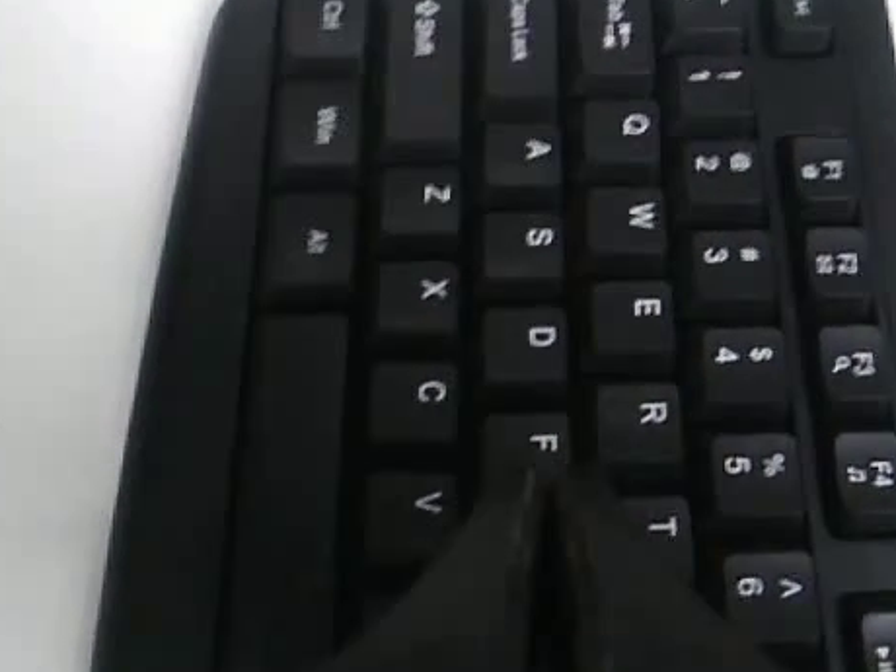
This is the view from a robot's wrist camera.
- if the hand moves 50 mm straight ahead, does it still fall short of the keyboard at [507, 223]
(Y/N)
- Y
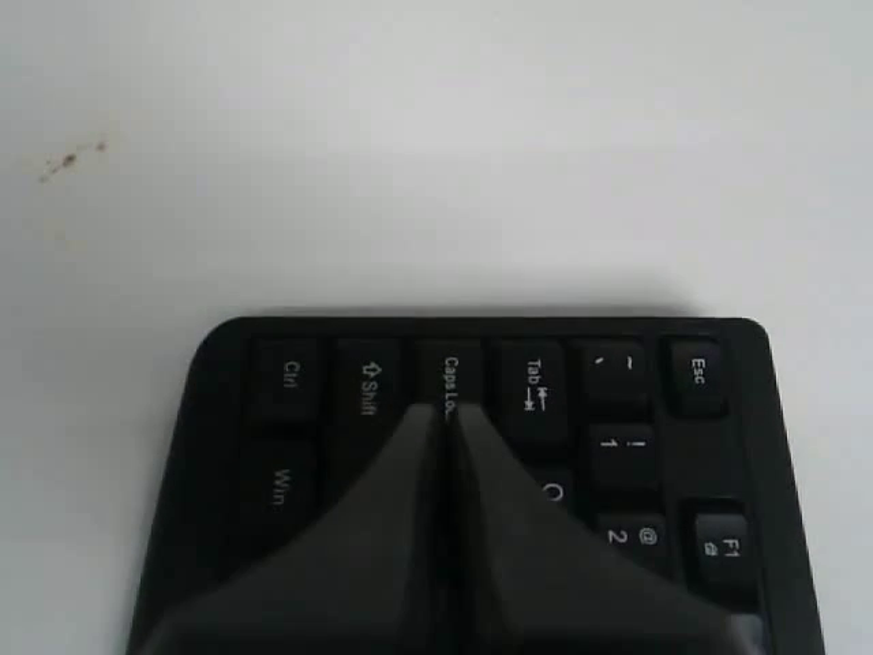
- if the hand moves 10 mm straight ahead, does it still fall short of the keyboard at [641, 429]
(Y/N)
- Y
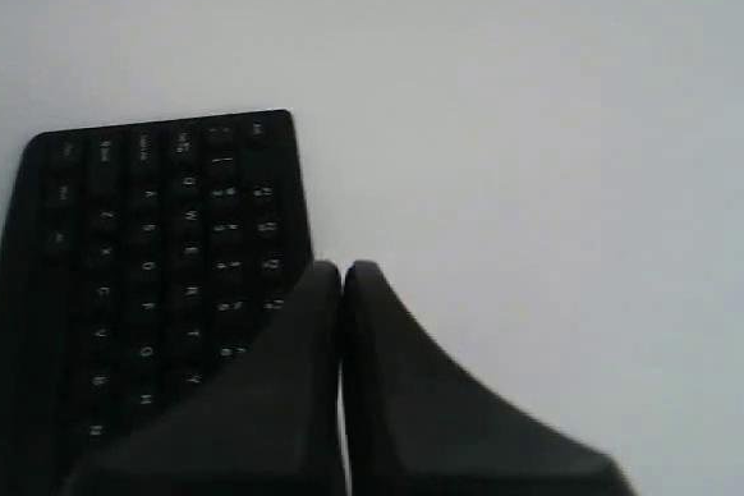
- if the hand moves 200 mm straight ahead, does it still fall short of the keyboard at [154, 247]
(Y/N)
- N
